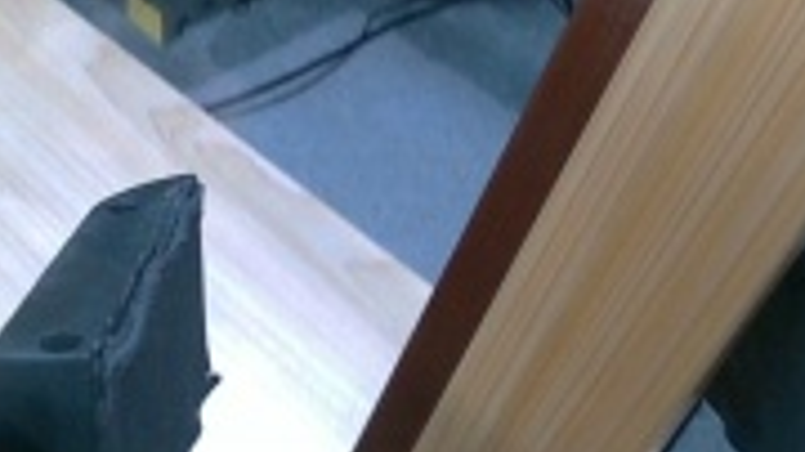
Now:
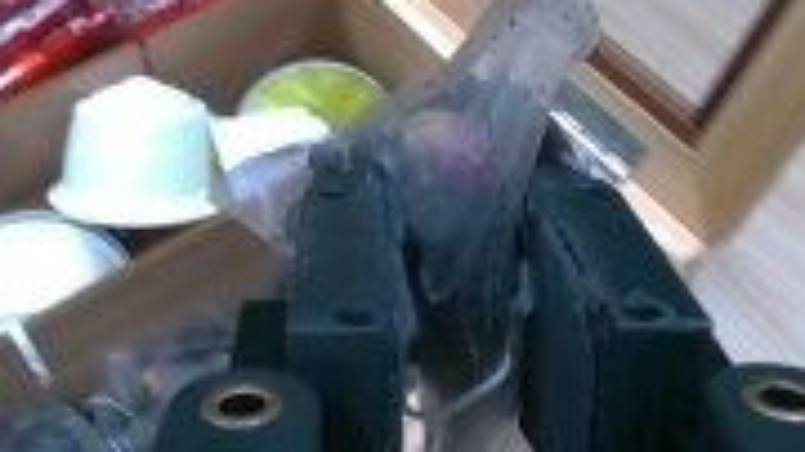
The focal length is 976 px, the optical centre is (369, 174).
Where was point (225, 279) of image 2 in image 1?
out of view
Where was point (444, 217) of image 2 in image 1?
moved
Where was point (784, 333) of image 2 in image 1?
out of view
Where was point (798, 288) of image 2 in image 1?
out of view
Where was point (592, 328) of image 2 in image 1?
on the gripper
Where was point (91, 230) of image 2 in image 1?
out of view
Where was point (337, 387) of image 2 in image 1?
on the gripper
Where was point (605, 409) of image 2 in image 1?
on the gripper
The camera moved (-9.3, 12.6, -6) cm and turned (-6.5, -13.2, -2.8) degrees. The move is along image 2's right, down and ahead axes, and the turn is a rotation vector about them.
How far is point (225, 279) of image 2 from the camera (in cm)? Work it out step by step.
Match in image 1: out of view, so can't triangulate
Estimated depth ≈ 26.0 cm
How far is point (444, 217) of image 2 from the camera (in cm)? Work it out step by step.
Match in image 1: it moved, so can't triangulate
Estimated depth ≈ 9.7 cm
